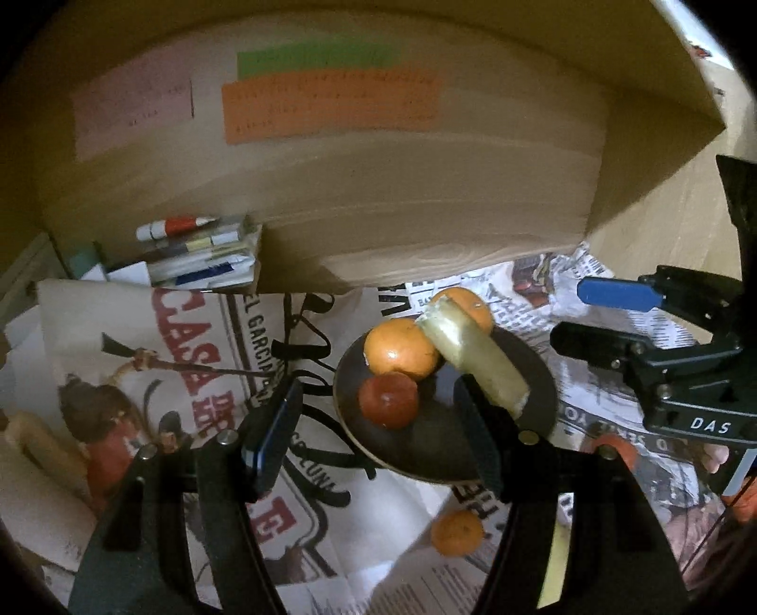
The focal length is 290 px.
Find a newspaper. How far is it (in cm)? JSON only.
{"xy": [340, 528], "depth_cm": 15.2}
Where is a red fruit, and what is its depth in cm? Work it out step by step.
Position in the image: (387, 398)
Edge pixels: (359, 405), (418, 397)
Apparent size = sqrt((418 - 359)^2 + (405 - 397)^2) = 60 px
Physical size: about 4.2 cm
Depth = focal length * physical size / apparent size = 290 * 4.2 / 60 = 20.3 cm
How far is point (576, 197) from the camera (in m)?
0.359
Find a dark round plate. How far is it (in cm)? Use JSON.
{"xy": [432, 449], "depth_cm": 19.2}
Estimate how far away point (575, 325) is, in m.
0.117
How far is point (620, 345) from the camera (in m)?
0.095
